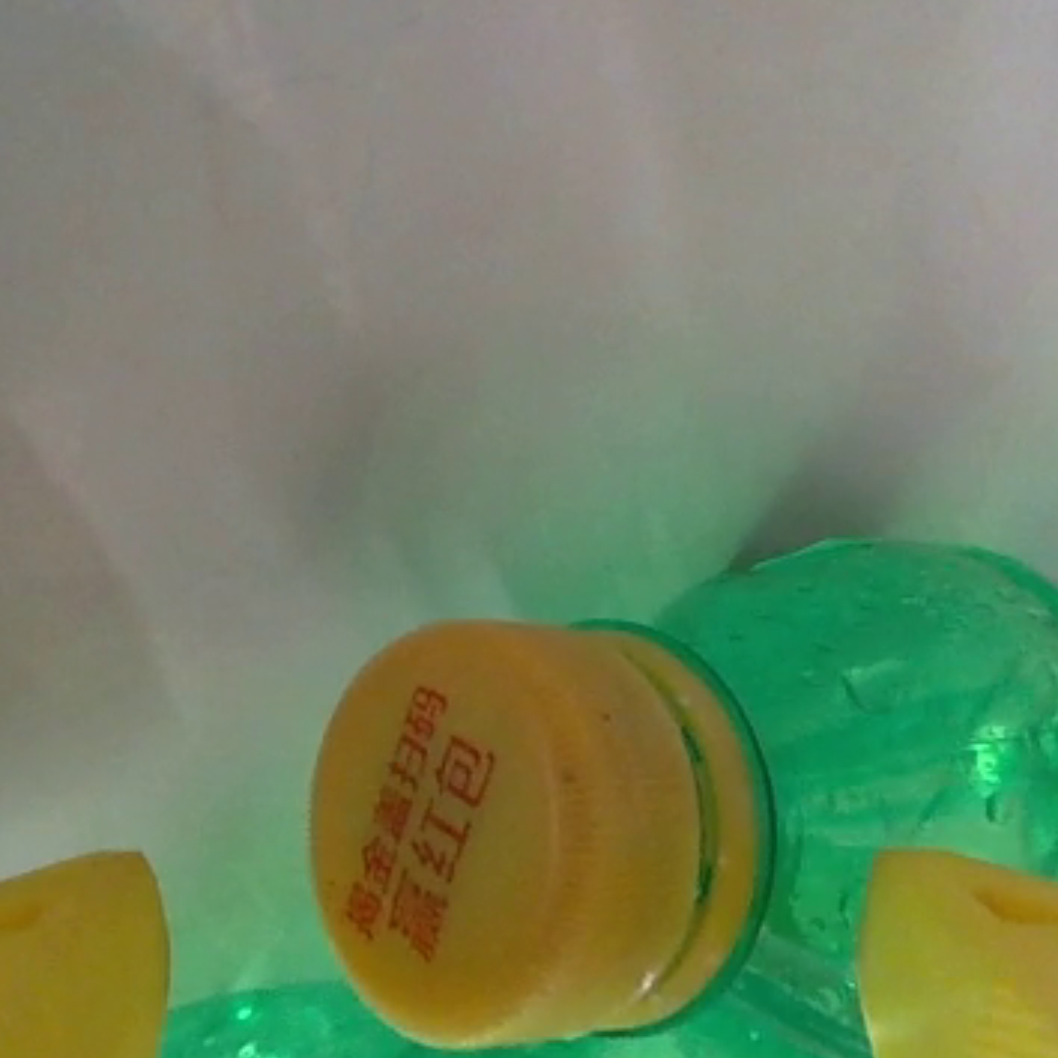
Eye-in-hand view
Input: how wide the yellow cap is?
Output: 3.3 centimeters.
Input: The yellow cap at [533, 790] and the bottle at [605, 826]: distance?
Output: 0.5 centimeters.
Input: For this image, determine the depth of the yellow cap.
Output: 7.4 centimeters.
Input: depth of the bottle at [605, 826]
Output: 7.3 centimeters.
